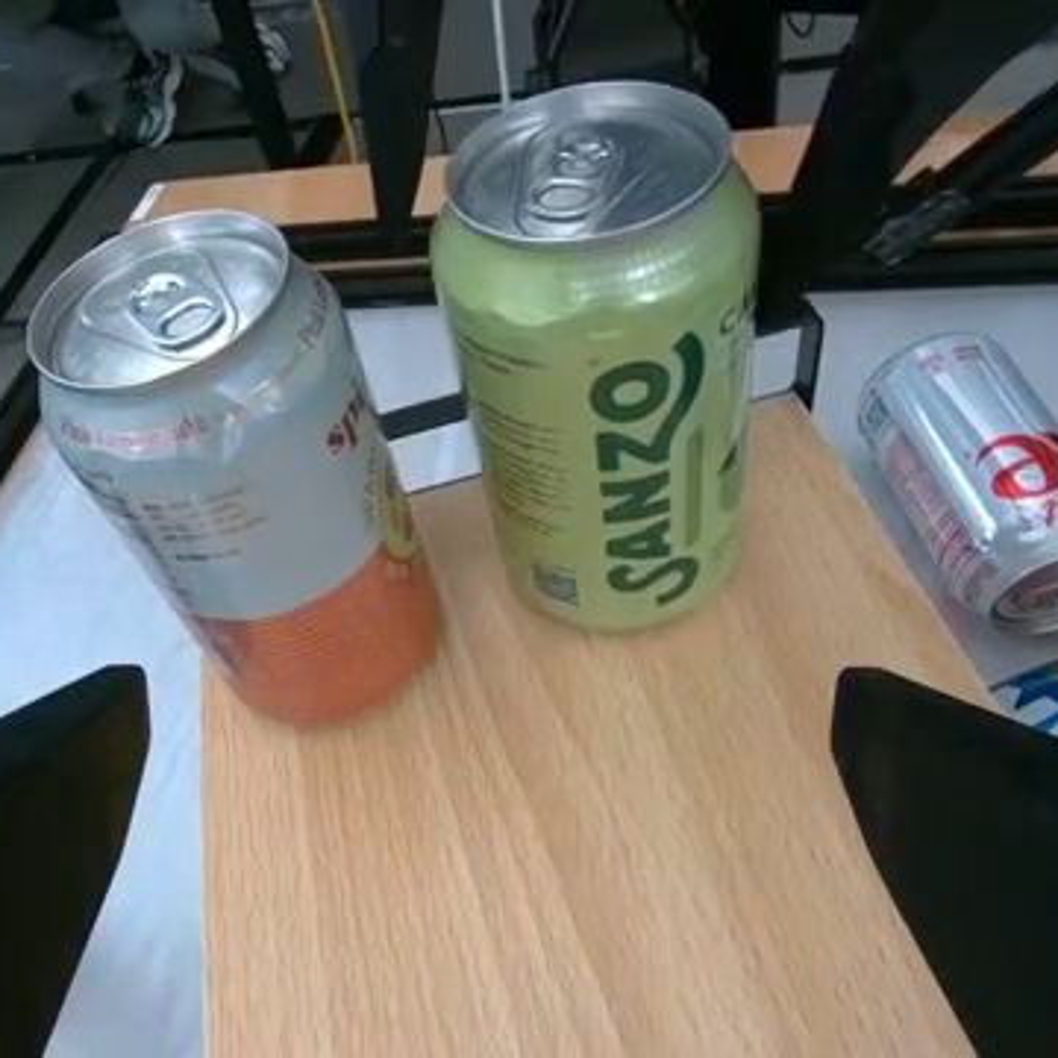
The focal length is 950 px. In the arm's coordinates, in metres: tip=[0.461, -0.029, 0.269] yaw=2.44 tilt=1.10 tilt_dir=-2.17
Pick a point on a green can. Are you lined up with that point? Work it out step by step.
Green can: at (592, 383)
Where the gripper would land, going straight down: (567, 1020)
Error right in the picture ≈ 0.022 m
Error up in the picture ≈ 0.087 m
Picture right, in the arm's axes = (cos(yaw), sin(yaw)) = (cos(2.44), sin(2.44)) = (-0.764, 0.645)
Picture up, in the arm's axes = (-sin(yaw), cos(yaw)) = (-0.645, -0.764)
Move = error right × picture right + error up × picture up = 0.022 × (-0.764, 0.645) + 0.087 × (-0.645, -0.764) = (-0.073, -0.052) m
New position = tip + move = (0.461, -0.029) + (-0.073, -0.052) = (0.388, -0.081) m
Distance to move = √((-0.073)² + (-0.052)²) = 0.090 m
Lined up (within 0.02 m)? 0.090 ≥ 0.02, so no
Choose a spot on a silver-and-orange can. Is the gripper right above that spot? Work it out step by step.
Silver-and-orange can: at (230, 468)
Where the gripper would land, going straight down: (567, 1020)
Error right in the picture ≈ -0.047 m
Error up in the picture ≈ 0.071 m
Picture right, in the arm's axes = (cos(yaw), sin(yaw)) = (cos(2.44), sin(2.44)) = (-0.764, 0.645)
Picture up, in the arm's axes = (-sin(yaw), cos(yaw)) = (-0.645, -0.764)
Move = error right × picture right + error up × picture up = -0.047 × (-0.764, 0.645) + 0.071 × (-0.645, -0.764) = (-0.010, -0.085) m
New position = tip + move = (0.461, -0.029) + (-0.010, -0.085) = (0.451, -0.114) m
Distance to move = √((-0.010)² + (-0.085)²) = 0.086 m
Lined up (within 0.02 m)? 0.086 ≥ 0.02, so no
